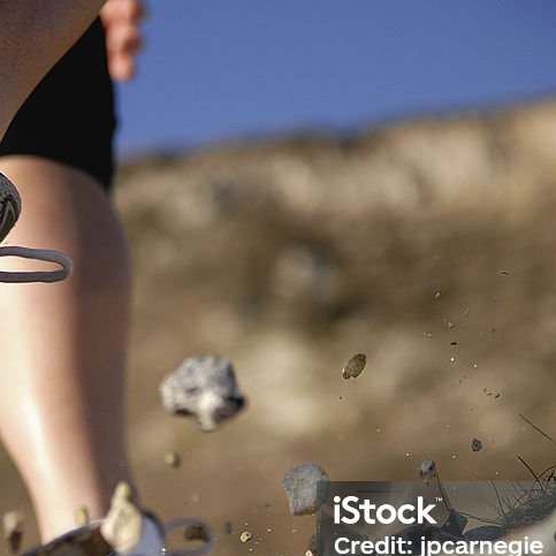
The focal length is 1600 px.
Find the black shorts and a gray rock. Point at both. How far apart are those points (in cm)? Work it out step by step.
Black shorts: pixel (70, 112), depth ≈ 117.3 cm
Gray rock: pixel (63, 554), depth ≈ 83.2 cm
Difference across the image ≈ 29.1 cm
Depth difference = 117.3 - 83.2 = 34.1 cm
Distance = sqrt(difference across the image^2 + depth difference^2) = sqrt(29.1^2 + 34.1^2) = 44.8 cm
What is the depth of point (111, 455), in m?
1.115
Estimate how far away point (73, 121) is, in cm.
118.0
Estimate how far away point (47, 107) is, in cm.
116.1
